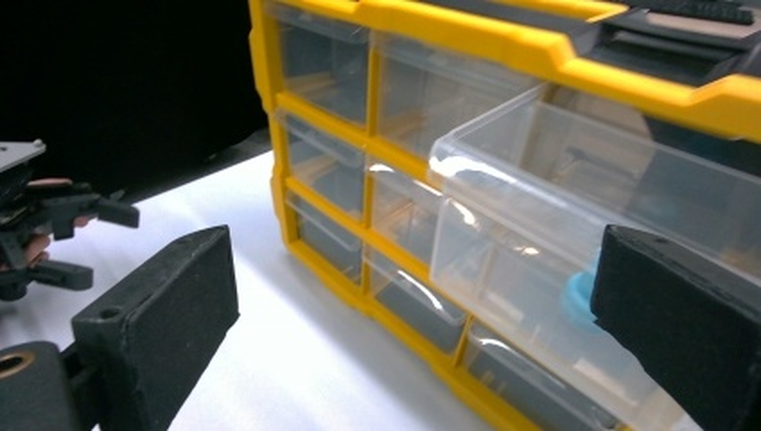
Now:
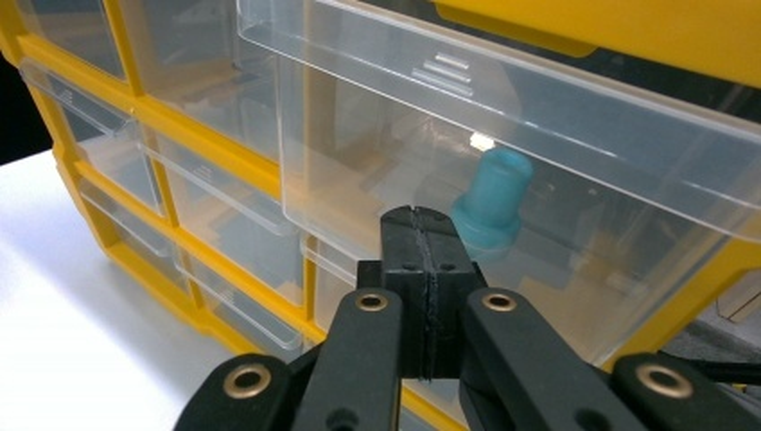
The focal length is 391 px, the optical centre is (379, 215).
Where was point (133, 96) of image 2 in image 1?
[367, 136]
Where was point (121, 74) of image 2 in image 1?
[362, 121]
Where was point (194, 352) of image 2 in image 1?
[358, 328]
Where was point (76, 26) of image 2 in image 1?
[330, 89]
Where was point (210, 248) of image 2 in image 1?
[395, 246]
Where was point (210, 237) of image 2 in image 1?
[397, 237]
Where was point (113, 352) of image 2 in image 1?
[300, 322]
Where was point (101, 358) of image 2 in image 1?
[292, 324]
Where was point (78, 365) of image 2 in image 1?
[277, 327]
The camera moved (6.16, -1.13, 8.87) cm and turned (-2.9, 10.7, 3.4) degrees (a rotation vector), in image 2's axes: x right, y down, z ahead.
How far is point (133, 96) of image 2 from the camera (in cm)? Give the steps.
Match in image 1: (367, 136)
Lens distortion: small
Without the rotation = (367, 136) rotated by (2.9, -10.7, -3.4) degrees = (287, 116)
Parallax in x = 287 - 133 = 154 px
Pixels from centre = 287 - 379 = -92 px
Depth = (focal length · move right - pixels from centre · move ahead) / parallax = (391 · 6.16 - (-92) · 8.87) / 154 = (2408.56 - (-816.04)) / 154 = 3224.6 / 154 = 20.9 cm
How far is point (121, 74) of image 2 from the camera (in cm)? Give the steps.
Match in image 1: (362, 121)
Lens distortion: small
Without the rotation = (362, 121) rotated by (2.9, -10.7, -3.4) degrees = (280, 100)
Parallax in x = 280 - 121 = 159 px
Pixels from centre = 280 - 379 = -99 px
Depth = (focal length · move right - pixels from centre · move ahead) / parallax = (391 · 6.16 - (-99) · 8.87) / 159 = (2408.56 - (-878.13)) / 159 = 3286.69 / 159 = 20.7 cm
